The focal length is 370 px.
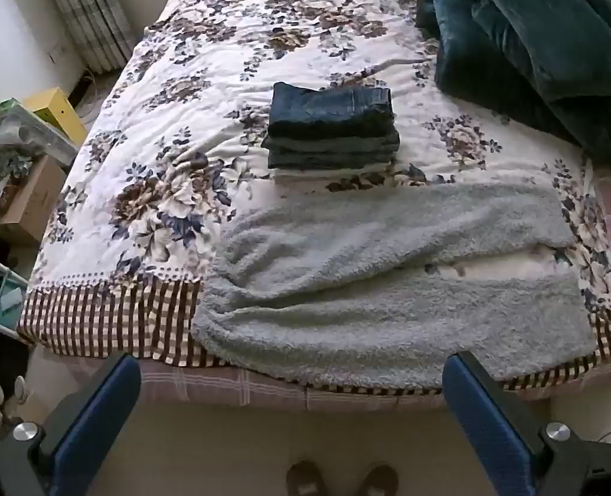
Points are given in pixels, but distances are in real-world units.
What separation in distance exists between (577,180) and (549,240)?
325mm

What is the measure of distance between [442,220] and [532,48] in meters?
0.679

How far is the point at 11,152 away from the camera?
55.00 inches

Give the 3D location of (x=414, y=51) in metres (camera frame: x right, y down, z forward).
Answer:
(0.434, -0.770, 1.243)

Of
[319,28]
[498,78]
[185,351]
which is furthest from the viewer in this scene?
[319,28]

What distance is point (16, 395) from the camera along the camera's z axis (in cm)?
117.2

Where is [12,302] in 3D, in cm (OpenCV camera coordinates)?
(-134.7, 25.6, 127.5)

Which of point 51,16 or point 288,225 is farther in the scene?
point 51,16

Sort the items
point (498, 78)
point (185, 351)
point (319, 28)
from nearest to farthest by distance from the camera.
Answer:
point (185, 351) → point (498, 78) → point (319, 28)

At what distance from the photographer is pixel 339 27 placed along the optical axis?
4.412 ft

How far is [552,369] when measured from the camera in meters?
0.704

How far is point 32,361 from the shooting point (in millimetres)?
1264

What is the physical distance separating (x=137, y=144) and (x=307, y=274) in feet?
2.486

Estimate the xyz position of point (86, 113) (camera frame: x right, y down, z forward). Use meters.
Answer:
(-1.466, -0.907, 2.019)

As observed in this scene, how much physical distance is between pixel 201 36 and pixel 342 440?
1738 mm

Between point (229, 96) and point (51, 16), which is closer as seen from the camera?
point (229, 96)

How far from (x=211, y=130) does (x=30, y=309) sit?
823mm

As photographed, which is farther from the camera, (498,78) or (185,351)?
(498,78)

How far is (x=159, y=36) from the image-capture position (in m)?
1.463

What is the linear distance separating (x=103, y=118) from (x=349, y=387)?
1.313m

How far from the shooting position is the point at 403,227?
2.905ft

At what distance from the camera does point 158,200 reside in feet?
3.234

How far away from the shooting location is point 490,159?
0.987 metres
